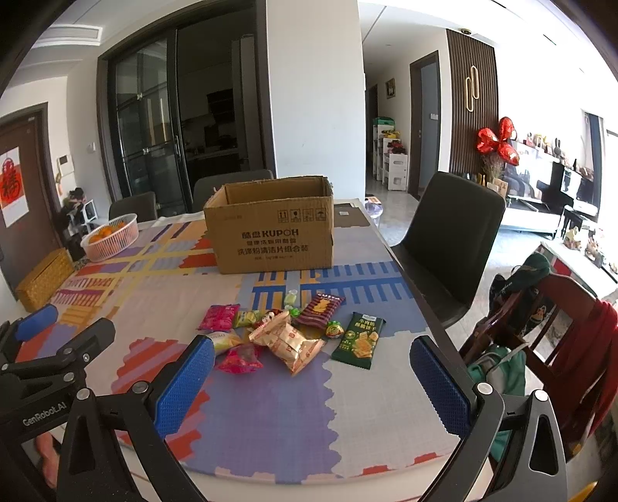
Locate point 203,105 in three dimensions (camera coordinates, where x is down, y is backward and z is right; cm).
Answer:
(-255.0, -286.9, -173.8)

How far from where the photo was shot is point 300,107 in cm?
124.9

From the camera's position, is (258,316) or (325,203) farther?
(325,203)

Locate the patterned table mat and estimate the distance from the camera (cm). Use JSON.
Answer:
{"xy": [270, 417], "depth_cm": 22.6}

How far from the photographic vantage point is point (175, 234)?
673 mm

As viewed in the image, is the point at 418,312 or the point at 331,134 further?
the point at 331,134

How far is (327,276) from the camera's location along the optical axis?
448mm

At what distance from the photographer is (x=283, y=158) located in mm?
1432

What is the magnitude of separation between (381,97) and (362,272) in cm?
494.4

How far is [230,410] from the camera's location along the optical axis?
23.1 cm

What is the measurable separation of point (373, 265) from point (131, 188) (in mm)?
2193

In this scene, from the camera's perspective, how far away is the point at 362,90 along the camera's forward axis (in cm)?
117.8

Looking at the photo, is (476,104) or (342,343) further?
(476,104)

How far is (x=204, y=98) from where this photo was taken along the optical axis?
2776mm

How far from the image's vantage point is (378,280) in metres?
0.426

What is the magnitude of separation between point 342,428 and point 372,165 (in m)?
4.596

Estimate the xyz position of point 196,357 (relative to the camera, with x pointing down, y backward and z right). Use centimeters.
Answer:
(3.8, -8.7, -4.9)

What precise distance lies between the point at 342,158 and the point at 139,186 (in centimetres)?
172.1
